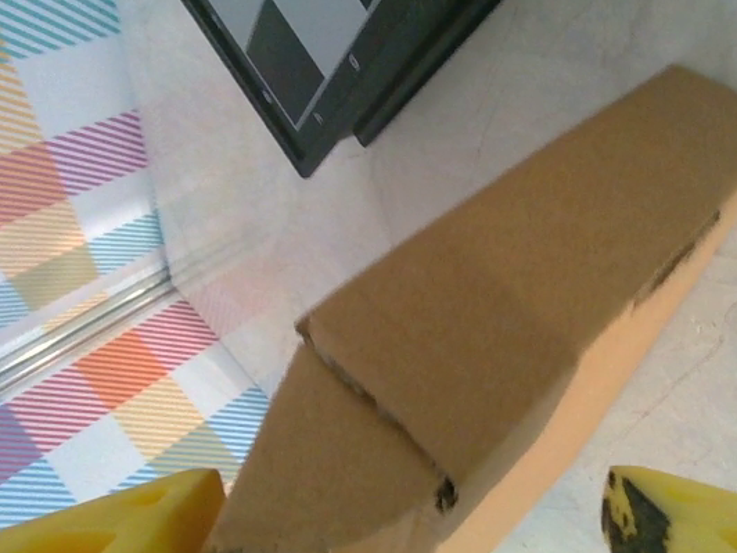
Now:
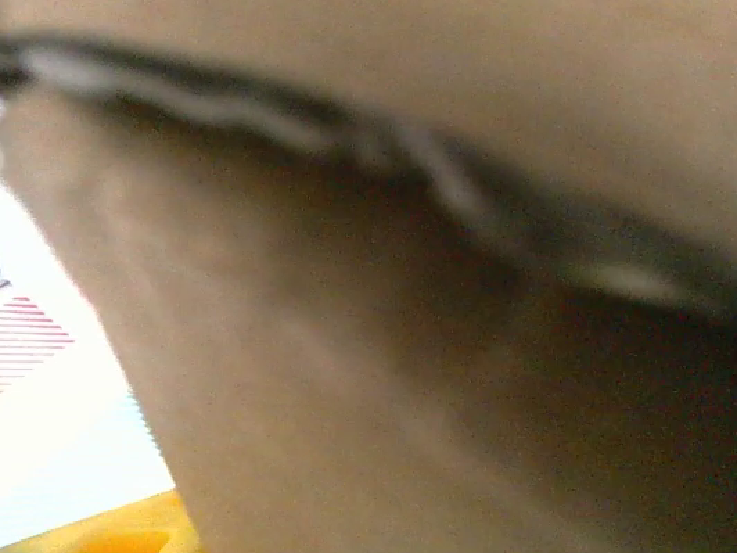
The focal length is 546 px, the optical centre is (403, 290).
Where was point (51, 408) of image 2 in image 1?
[198, 391]
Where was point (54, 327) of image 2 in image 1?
[205, 327]
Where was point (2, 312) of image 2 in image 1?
[169, 312]
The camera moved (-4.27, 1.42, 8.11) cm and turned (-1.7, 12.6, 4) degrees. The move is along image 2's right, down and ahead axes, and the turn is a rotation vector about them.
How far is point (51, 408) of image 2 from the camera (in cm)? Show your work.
Match in image 1: (198, 391)
Lens distortion: small
Corrected for the turn = (198, 391) rotated by (1.7, -12.6, -4) degrees = (56, 405)
Parallax in x = 56 - 51 = 5 px, too small to triangulate
Estimated depth ~ 61.0 cm
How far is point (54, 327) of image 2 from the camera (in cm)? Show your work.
Match in image 1: (205, 327)
Lens distortion: small
Corrected for the turn = (205, 327) rotated by (1.7, -12.6, -4) degrees = (58, 334)
Parallax in y = 334 - 327 = 7 px, too small to triangulate
Estimated depth ~ 64.7 cm
